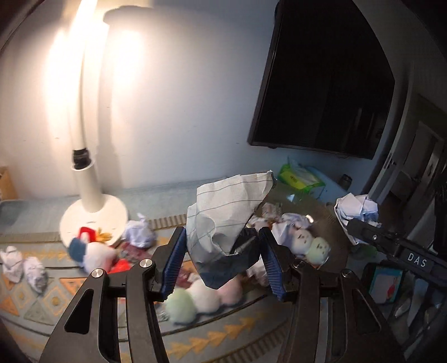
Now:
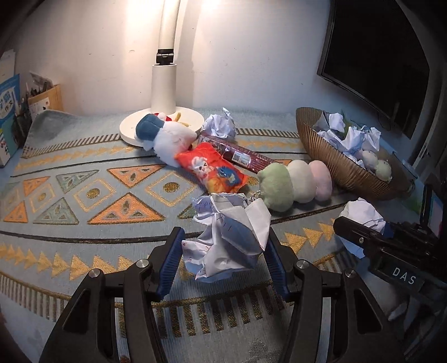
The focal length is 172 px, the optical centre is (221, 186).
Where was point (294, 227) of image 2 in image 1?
[199, 333]
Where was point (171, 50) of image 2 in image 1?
[84, 150]
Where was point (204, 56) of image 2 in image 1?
[124, 137]
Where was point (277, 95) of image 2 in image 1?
[208, 163]
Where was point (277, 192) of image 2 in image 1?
[177, 315]
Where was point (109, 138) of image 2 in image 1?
[54, 237]
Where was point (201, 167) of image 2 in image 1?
hidden
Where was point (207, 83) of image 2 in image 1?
[132, 165]
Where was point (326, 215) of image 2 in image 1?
[235, 316]
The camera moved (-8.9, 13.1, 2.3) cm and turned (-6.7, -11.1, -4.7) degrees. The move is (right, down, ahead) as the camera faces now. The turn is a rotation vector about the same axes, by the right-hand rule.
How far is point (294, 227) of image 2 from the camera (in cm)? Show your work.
In image 1: (199, 333)
Lens distortion: too large to triangulate
Depth by eye ≈ 17.0 cm
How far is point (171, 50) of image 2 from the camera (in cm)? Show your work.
In image 1: (84, 150)
Lens distortion: too large to triangulate
Depth by eye ≈ 21.9 cm
